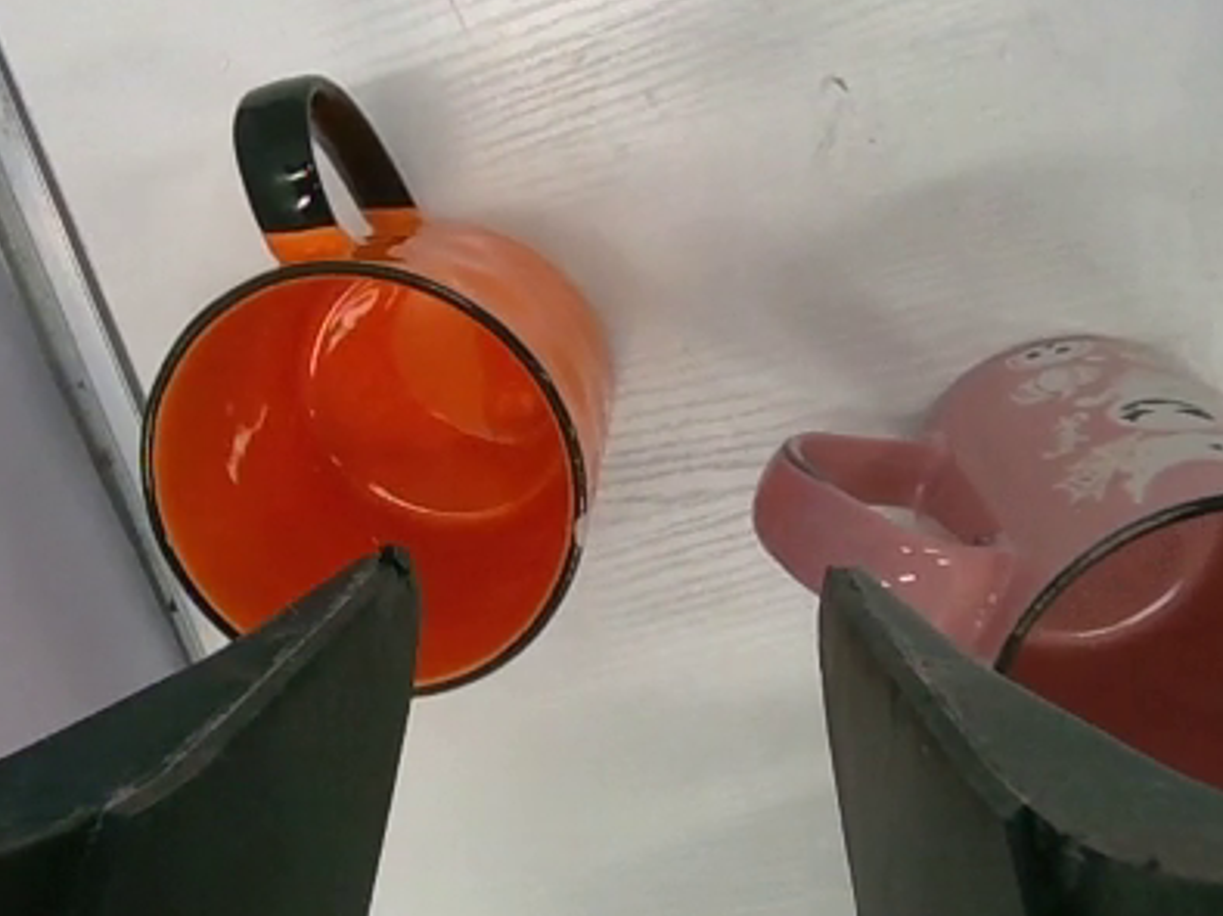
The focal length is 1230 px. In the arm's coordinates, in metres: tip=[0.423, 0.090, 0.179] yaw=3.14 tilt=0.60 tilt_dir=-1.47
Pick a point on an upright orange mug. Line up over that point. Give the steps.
Upright orange mug: pixel (374, 467)
Going straight down, the gripper lands at: (689, 331)
Offset right in the image: about -0.080 m
Offset up in the image: about -0.035 m
Image right, in the arm's axes = (cos(yaw), sin(yaw)) = (cos(3.14), sin(3.14)) = (-1.000, 0.002)
Image up, in the arm's axes = (-sin(yaw), cos(yaw)) = (-0.002, -1.000)
Move = offset right * image right + offset up * image up = -0.080 * (-1.000, 0.002) + (-0.035) * (-0.002, -1.000) = (0.080, 0.035) m
New position = tip + move = (0.423, 0.090) + (0.080, 0.035) = (0.503, 0.125) m
Distance to move = sqrt(0.080^2 + 0.035^2) = 0.087 m
Lined up before moving (within 0.02 m)? 0.087 >= 0.02, so no
